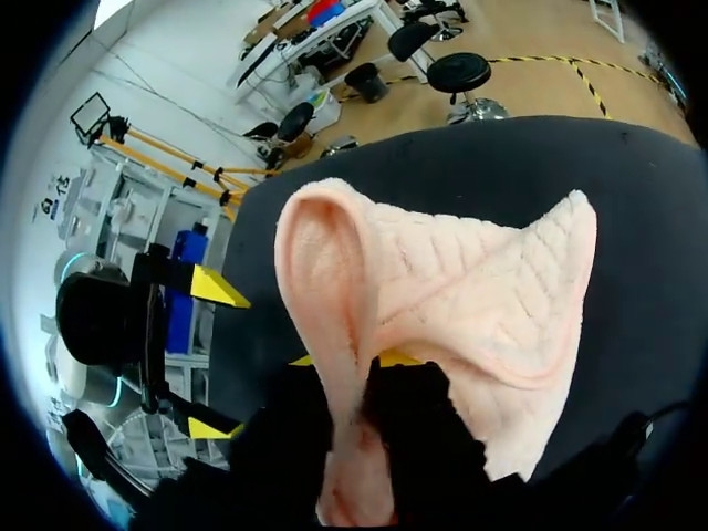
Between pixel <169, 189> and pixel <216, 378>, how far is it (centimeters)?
163.9 centimeters
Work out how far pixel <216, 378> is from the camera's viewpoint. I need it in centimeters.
40.0 centimeters
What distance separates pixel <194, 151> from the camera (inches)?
58.6 inches
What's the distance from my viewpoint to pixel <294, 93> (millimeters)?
1857 millimeters
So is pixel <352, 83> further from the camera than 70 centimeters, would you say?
Yep
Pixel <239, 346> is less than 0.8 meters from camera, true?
Yep
